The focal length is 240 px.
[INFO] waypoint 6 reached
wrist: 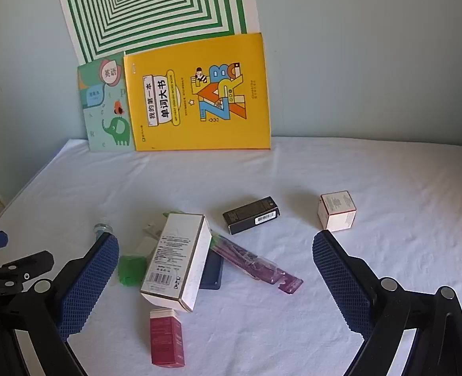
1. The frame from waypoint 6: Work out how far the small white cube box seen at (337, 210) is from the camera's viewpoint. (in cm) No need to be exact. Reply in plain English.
29 centimetres, roughly.
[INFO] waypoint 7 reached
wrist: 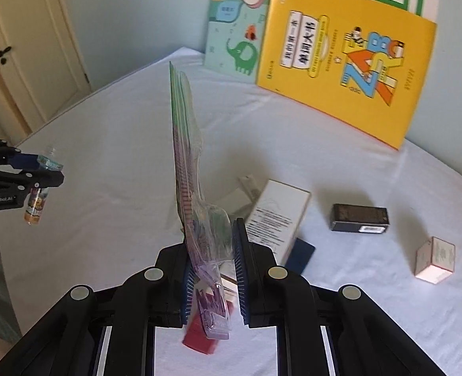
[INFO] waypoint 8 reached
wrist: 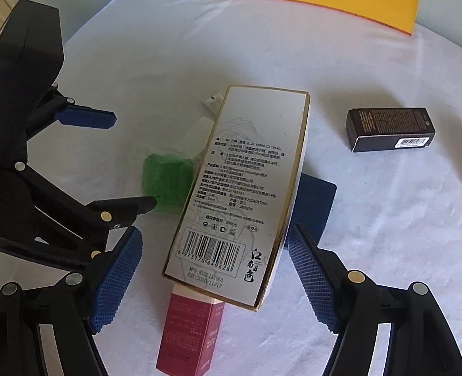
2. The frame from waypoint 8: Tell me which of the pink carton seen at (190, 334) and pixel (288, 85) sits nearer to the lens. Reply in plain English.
Going with the pink carton seen at (190, 334).
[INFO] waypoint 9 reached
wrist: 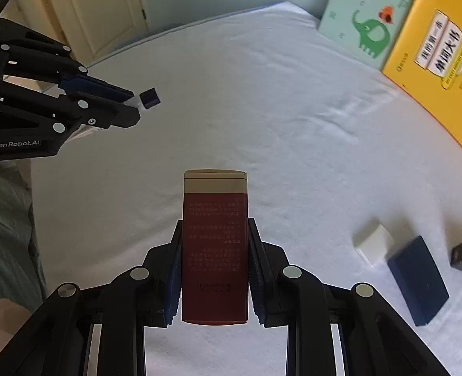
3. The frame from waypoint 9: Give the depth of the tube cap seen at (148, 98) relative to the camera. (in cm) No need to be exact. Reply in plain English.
It's 15 centimetres away.
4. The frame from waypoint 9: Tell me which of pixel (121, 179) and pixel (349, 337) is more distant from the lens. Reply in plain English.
That would be pixel (121, 179).
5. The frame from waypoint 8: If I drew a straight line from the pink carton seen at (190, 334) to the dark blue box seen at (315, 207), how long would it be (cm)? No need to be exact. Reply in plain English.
roughly 10 centimetres
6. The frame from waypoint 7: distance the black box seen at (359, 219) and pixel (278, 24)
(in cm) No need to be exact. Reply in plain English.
37 centimetres
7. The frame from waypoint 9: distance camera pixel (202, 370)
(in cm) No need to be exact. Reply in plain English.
I'd estimate 17 centimetres.
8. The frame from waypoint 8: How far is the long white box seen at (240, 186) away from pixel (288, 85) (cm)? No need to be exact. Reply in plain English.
Looks like 14 centimetres.
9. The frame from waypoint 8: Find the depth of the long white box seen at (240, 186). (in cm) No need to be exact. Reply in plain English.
Estimated at 10 centimetres.
